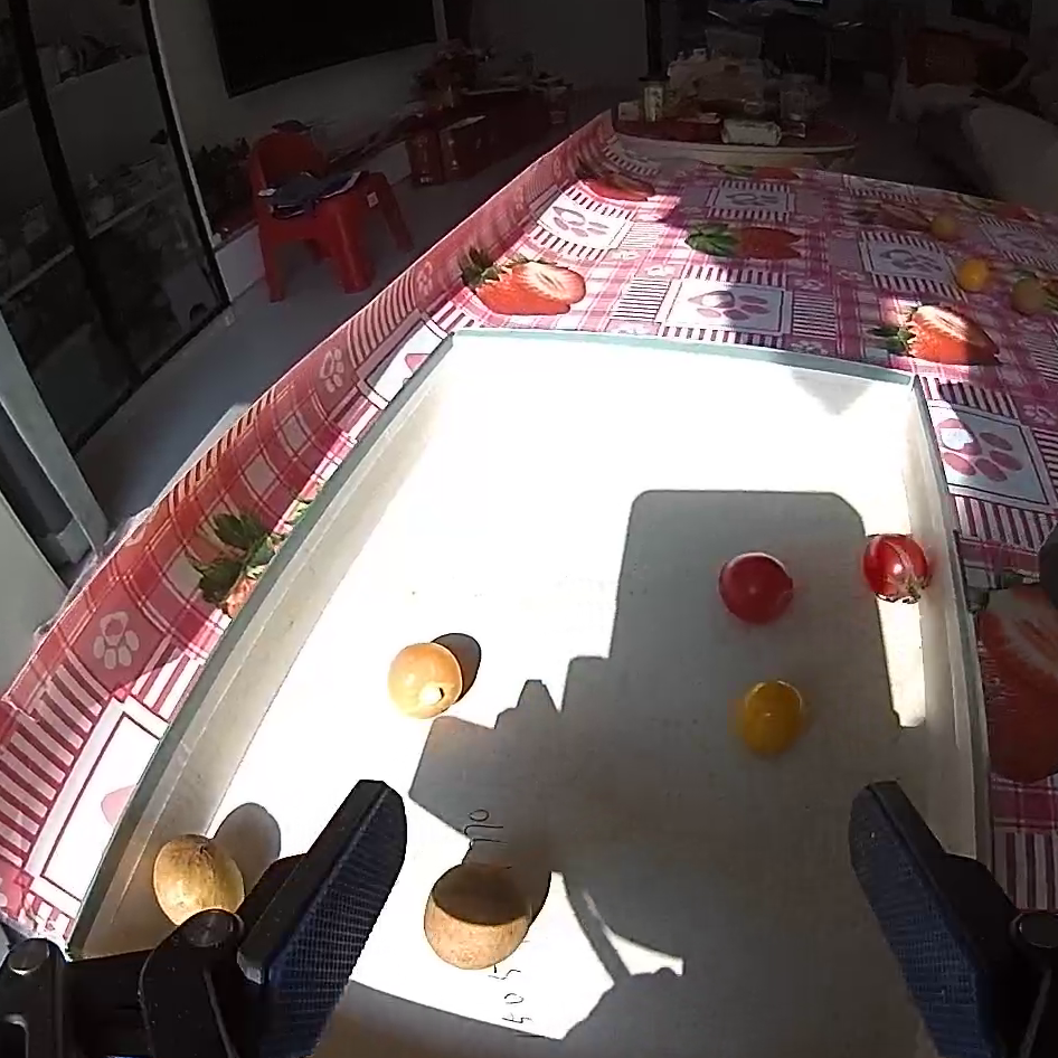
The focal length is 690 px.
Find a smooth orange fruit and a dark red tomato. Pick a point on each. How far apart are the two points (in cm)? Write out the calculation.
Smooth orange fruit: at (772, 716), depth ≈ 17.9 cm
Dark red tomato: at (753, 584), depth ≈ 20.5 cm
Gap across the image ≈ 3.6 cm
Depth gap = 20.5 − 17.9 = 2.6 cm
Straight-line distance = √(gap across the image² + depth gap²) = √(3.6² + 2.6²) = 4.4 cm
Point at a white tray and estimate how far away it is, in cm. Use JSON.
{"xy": [704, 1033], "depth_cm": 13.7}
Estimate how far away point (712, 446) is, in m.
0.277
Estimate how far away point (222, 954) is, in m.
0.063
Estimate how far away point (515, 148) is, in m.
2.965
